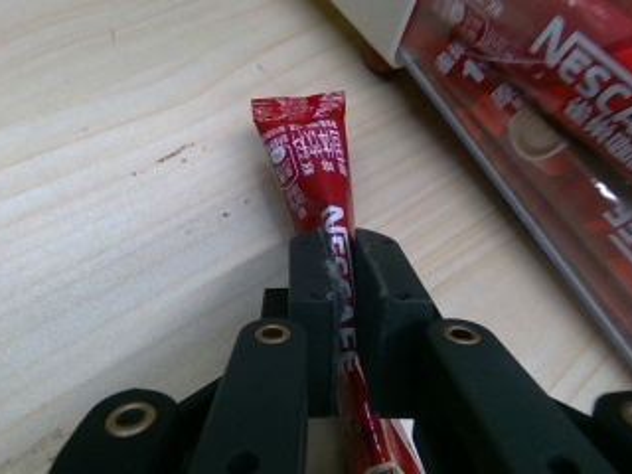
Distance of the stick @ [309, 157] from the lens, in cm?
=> 10.0
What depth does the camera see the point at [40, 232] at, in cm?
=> 11.4
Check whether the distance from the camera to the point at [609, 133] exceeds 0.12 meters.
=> nope
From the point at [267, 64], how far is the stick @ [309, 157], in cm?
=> 6.7
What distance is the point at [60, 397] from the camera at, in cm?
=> 10.0
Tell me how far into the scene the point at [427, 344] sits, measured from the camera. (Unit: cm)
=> 6.8
